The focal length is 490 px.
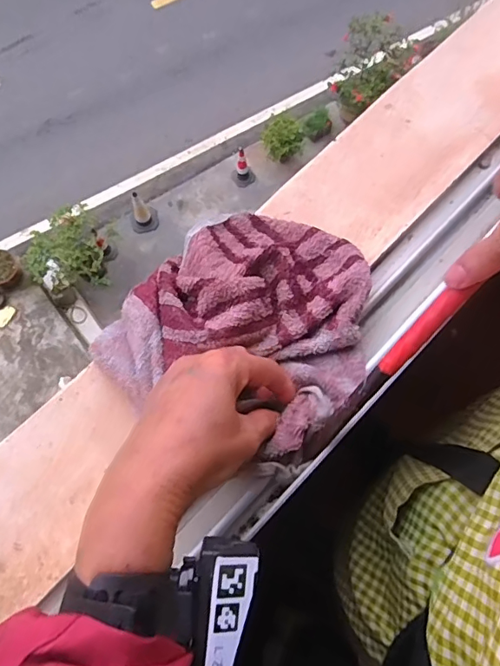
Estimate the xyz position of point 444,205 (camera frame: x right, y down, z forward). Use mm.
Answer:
(161, -106, 409)

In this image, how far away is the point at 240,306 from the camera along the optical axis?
0.335 m

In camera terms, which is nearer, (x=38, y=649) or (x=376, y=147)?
(x=38, y=649)

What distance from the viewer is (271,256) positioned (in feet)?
1.193

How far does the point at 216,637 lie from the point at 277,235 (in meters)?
0.271

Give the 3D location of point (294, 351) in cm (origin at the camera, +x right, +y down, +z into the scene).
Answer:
(3.1, 1.3, 34.5)

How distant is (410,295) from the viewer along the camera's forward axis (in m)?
0.378

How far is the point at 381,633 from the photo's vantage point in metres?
0.419

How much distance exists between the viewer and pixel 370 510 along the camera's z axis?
0.503 meters

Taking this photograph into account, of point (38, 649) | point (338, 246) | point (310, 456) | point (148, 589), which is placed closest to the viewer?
point (38, 649)

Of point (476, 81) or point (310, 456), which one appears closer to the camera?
point (310, 456)

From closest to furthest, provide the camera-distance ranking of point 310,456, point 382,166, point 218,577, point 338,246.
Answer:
point 218,577 → point 310,456 → point 338,246 → point 382,166

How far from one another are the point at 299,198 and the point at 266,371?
0.177 meters

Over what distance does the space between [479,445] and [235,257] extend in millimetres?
253

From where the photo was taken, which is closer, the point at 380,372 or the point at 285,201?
the point at 380,372

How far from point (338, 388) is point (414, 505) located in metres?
0.160

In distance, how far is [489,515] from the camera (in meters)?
0.364

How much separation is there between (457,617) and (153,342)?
9.72 inches

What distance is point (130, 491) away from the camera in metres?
0.227

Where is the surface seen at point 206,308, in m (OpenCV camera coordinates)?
(-0.030, -0.017, 0.339)

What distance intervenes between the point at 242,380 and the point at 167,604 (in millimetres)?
119

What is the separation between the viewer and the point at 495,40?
0.459 metres

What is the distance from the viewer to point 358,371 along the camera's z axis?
0.340m
